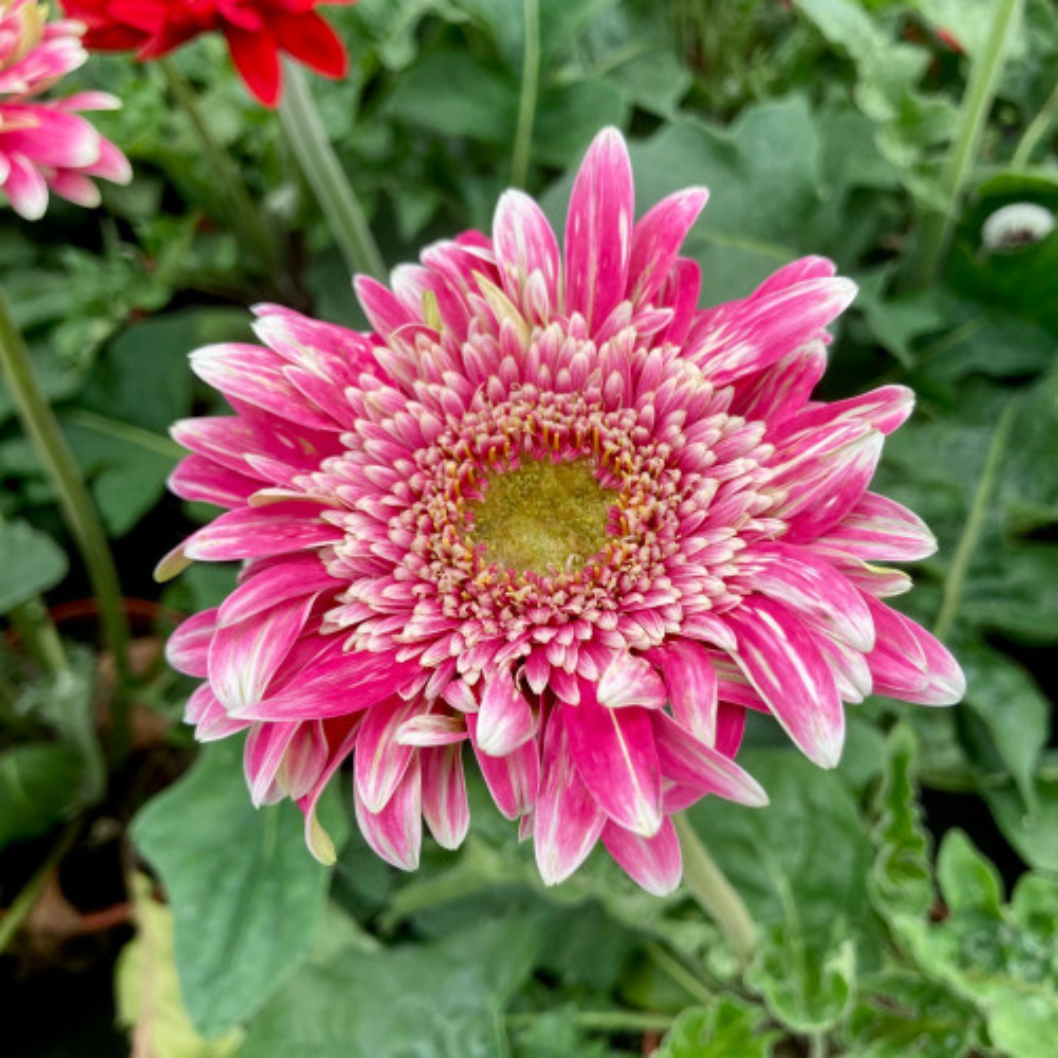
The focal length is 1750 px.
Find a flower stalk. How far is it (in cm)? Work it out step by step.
Pixel: (225, 176)
Edge pixels: (166, 60), (280, 280)
Span in the image = √((280 − 166)² + (280 − 60)²) = 248 px
Physical span ≈ 4.8 cm
Depth = focal length × physical span ÷ span in the image = 1750 × 4.8 ÷ 248 = 33.9 cm
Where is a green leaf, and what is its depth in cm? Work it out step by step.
Pixel: (231, 887)
Edge pixels: (210, 745), (250, 1014)
Span in the image = √((250 − 210)² + (1014 − 745)²) = 272 px
Physical span ≈ 4.1 cm
Depth = focal length × physical span ÷ span in the image = 1750 × 4.1 ÷ 272 = 26.4 cm
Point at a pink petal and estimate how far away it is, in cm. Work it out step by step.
Pixel: (599, 229)
Edge pixels: (589, 333), (610, 130)
Span in the image = √((610 − 589)² + (333 − 130)²) = 204 px
Physical span ≈ 2.6 cm
Depth = focal length × physical span ÷ span in the image = 1750 × 2.6 ÷ 204 = 22.3 cm
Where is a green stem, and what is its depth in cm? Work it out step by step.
Pixel: (974, 525)
Edge pixels: (938, 637), (1012, 400)
Span in the image = √((1012 − 938)² + (637 − 400)²) = 248 px
Physical span ≈ 4.3 cm
Depth = focal length × physical span ÷ span in the image = 1750 × 4.3 ÷ 248 = 30.3 cm
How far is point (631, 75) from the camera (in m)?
0.333
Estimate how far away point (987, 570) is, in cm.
30.4
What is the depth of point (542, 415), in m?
0.230
